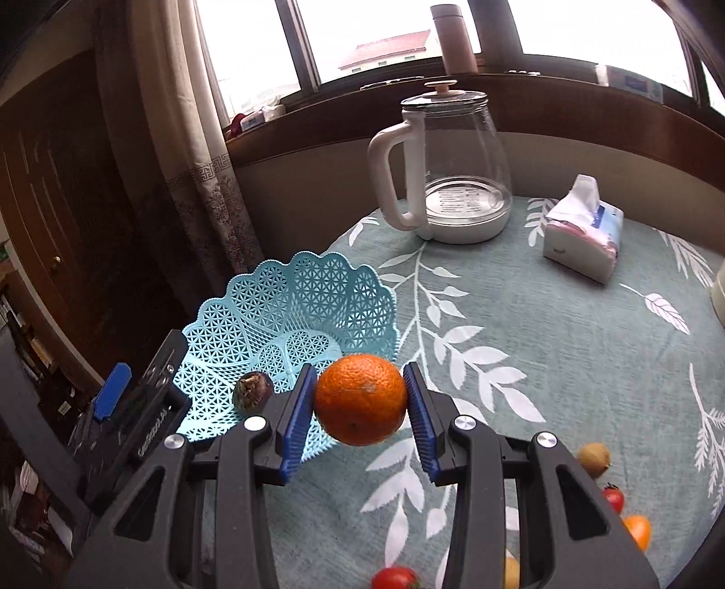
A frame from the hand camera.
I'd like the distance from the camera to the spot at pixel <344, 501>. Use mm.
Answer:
158 mm.
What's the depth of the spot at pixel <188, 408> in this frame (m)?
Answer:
Around 0.111 m.
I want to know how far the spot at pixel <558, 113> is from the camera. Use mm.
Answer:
That's 310 mm.
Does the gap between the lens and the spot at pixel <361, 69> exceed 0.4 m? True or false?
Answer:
true
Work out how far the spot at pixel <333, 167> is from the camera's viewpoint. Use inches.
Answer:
It's about 25.7 in away.
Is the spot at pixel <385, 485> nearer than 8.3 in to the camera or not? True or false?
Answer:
true
